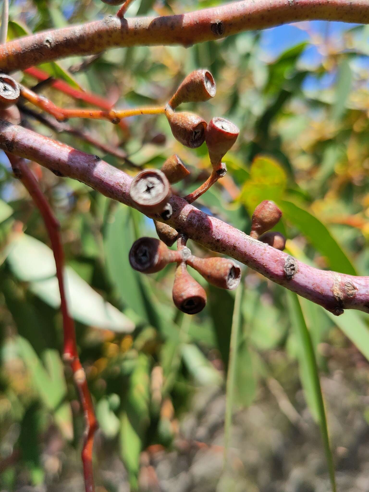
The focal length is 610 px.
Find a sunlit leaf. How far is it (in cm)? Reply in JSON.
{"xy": [47, 288], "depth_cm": 22.0}
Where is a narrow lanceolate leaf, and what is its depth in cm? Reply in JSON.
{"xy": [231, 369], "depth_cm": 14.4}
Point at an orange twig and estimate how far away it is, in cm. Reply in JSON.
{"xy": [83, 113], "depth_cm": 11.6}
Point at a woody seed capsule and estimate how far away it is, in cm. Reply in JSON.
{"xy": [217, 271], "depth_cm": 9.5}
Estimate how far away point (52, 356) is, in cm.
22.6
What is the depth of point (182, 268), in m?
0.10
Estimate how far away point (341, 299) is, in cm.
9.3
